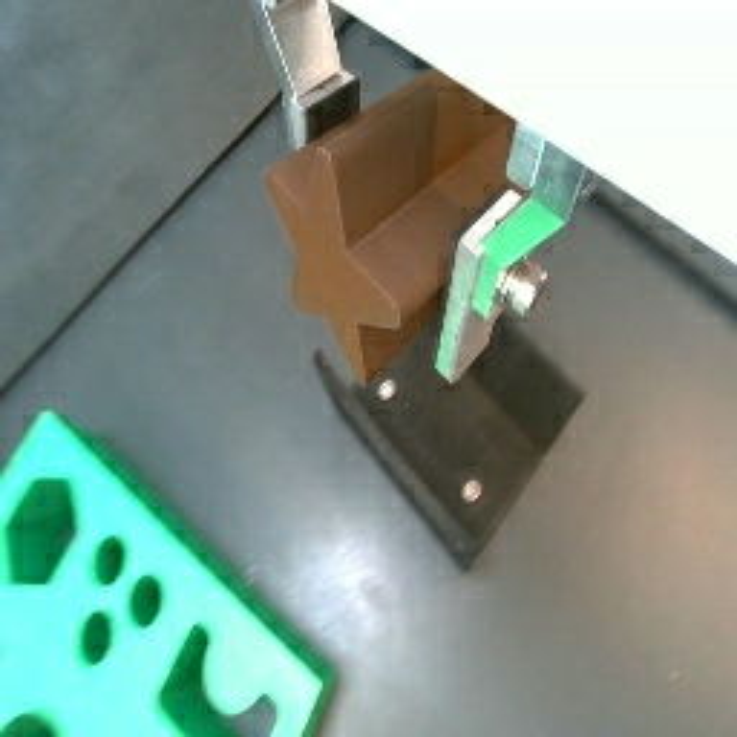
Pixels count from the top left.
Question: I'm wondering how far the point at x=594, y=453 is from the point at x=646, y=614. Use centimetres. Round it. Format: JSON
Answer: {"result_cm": 8}

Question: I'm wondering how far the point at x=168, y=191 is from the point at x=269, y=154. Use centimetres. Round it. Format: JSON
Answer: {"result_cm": 9}

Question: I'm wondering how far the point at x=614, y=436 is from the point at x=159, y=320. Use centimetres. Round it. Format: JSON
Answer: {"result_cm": 35}

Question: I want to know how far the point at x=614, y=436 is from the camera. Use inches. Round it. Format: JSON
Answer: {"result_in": 12}

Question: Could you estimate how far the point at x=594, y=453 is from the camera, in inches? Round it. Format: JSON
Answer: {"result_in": 12}

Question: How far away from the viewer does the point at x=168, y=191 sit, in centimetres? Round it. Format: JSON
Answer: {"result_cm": 39}

